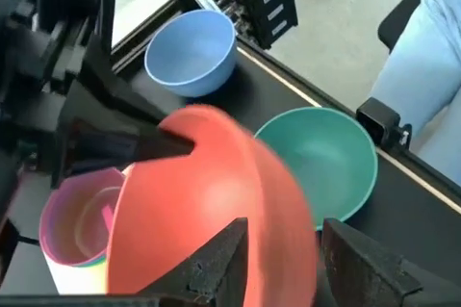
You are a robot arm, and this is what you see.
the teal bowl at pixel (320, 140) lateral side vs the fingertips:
right
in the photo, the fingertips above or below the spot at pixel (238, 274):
above
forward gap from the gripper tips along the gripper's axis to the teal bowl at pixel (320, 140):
12 in
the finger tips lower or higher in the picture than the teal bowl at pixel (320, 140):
lower
